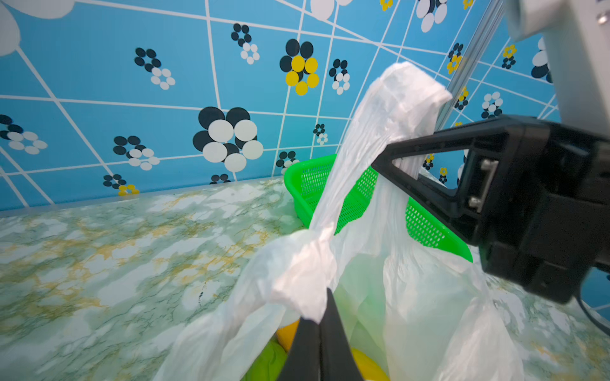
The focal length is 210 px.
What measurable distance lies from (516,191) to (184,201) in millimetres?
559

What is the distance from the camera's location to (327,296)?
8.4 cm

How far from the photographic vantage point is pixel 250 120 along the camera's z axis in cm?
52.4

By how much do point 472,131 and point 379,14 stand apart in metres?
0.524

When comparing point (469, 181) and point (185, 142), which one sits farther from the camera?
point (185, 142)

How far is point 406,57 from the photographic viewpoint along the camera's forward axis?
61.4 cm

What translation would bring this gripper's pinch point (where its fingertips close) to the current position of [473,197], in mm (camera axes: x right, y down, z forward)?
(88, -40, 26)

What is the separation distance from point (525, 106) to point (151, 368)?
965 mm

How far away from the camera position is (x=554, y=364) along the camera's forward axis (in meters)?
0.379

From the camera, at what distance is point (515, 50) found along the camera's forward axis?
1.987ft

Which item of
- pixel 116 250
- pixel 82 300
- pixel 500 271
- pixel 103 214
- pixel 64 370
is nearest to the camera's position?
pixel 500 271

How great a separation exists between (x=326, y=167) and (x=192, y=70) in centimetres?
35.6

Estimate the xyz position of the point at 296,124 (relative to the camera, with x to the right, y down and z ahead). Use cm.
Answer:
(-5.8, -13.4, 58.6)

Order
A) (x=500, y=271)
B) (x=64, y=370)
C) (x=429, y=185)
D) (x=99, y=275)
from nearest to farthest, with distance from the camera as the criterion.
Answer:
(x=500, y=271) < (x=429, y=185) < (x=64, y=370) < (x=99, y=275)

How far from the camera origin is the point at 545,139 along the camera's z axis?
9.6 cm

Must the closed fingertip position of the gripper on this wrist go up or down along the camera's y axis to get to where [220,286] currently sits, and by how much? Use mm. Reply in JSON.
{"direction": "down", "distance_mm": 128}

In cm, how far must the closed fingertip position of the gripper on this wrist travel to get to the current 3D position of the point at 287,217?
42.8

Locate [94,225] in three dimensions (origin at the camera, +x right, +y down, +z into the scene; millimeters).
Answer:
(-425, 86, 405)

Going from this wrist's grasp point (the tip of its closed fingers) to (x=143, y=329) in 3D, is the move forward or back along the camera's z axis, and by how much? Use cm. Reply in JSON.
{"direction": "forward", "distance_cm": 21.2}

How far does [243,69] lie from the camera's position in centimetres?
45.6

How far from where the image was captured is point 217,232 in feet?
1.460

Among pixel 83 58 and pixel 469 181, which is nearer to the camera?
pixel 469 181

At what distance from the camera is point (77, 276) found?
339 millimetres

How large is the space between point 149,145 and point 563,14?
1.960 feet

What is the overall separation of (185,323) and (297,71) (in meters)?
0.500

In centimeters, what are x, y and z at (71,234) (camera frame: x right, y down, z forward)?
(-44.5, 9.7, 38.5)

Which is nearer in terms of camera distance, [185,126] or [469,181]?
[469,181]
